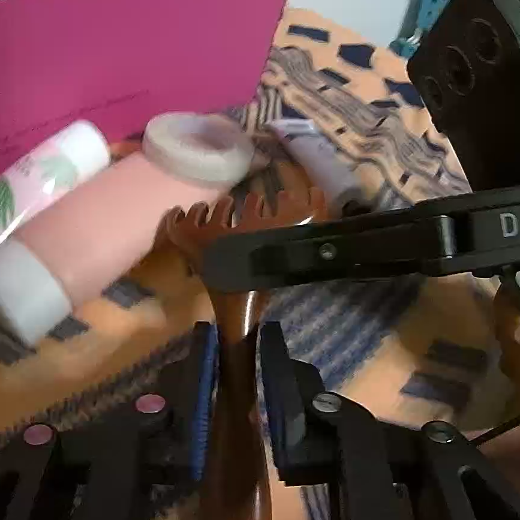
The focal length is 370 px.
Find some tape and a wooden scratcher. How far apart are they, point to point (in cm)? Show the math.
Tape: at (196, 147), depth ≈ 18.0 cm
Wooden scratcher: at (237, 393), depth ≈ 10.7 cm
Offset across the image ≈ 9.5 cm
Depth offset = 18.0 - 10.7 = 7.3 cm
Distance = √(offset across the image² + depth offset²) = √(9.5² + 7.3²) = 12.0 cm
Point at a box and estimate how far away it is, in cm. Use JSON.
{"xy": [44, 56], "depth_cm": 14.0}
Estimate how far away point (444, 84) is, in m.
0.139
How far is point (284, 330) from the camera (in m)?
0.157
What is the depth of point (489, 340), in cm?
16.8
